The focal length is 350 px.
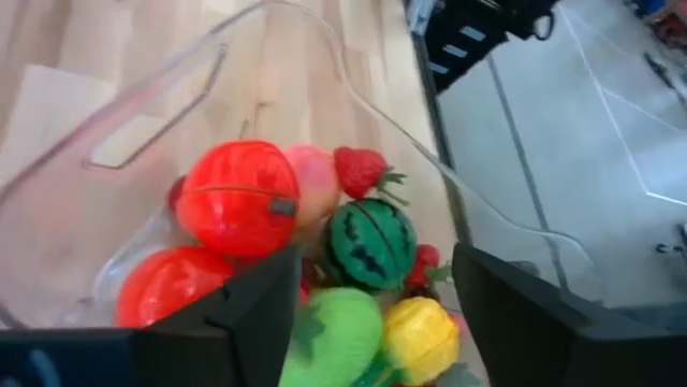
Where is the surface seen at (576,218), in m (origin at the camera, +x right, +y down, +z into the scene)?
(1.401, 0.132, 2.094)

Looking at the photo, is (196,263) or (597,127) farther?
(597,127)

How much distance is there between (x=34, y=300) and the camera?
0.161 meters

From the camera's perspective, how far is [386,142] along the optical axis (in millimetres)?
323

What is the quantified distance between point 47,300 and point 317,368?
5.21 inches

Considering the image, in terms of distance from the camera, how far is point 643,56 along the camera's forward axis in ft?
13.777

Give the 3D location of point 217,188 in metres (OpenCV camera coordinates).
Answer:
(-0.058, -0.004, 0.157)

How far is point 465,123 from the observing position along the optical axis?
1894 mm

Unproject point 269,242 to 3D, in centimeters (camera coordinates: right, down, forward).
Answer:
(-3.6, 2.2, 16.5)

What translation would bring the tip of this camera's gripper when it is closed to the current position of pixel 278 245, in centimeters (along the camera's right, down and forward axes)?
(-4.3, 0.5, 6.0)

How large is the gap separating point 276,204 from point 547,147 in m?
2.502

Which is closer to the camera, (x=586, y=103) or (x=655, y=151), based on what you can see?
(x=586, y=103)

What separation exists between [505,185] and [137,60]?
1.905 metres

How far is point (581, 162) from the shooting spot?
2.399 metres

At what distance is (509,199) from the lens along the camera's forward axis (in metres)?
1.834

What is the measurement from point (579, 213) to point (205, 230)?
8.140 feet

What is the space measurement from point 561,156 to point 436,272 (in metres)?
2.482

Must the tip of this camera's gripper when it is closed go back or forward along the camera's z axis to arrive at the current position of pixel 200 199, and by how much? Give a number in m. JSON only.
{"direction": "forward", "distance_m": 0.047}

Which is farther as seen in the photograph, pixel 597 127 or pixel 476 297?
pixel 597 127

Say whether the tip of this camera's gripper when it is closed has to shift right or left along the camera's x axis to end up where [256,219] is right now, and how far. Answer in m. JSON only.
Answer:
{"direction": "left", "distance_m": 0.052}

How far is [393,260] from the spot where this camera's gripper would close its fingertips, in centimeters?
9.3

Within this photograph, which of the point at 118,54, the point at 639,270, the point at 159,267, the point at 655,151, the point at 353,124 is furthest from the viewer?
the point at 655,151

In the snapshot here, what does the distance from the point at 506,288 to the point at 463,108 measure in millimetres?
2028

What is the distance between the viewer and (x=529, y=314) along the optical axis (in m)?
0.068

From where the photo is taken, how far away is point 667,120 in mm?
3715

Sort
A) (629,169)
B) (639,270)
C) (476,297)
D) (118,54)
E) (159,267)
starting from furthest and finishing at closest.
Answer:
(629,169)
(639,270)
(118,54)
(159,267)
(476,297)

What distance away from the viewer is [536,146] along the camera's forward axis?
7.162ft
